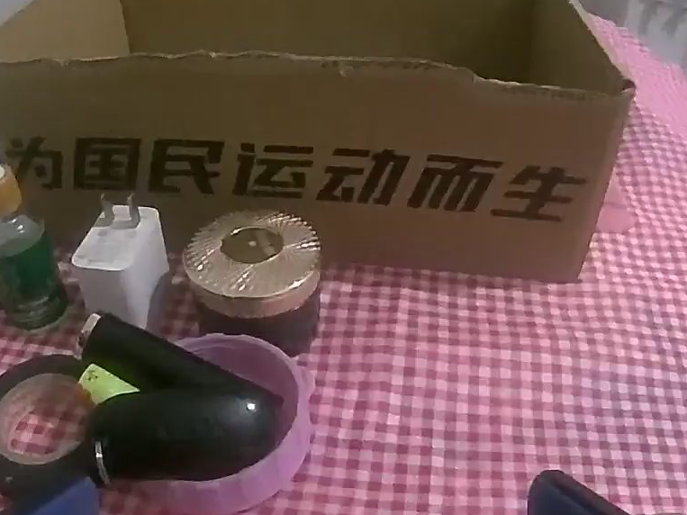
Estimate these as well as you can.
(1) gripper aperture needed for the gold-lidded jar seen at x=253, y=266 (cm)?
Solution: 5.3 centimeters
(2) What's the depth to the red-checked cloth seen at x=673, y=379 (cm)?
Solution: 28.1 centimeters, roughly.
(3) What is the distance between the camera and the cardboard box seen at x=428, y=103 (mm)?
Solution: It's about 262 millimeters away.
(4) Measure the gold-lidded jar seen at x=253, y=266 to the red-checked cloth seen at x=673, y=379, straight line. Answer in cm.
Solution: I get 19.7 centimeters.
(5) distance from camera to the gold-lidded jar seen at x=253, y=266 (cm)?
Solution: Estimated at 27.0 centimeters.
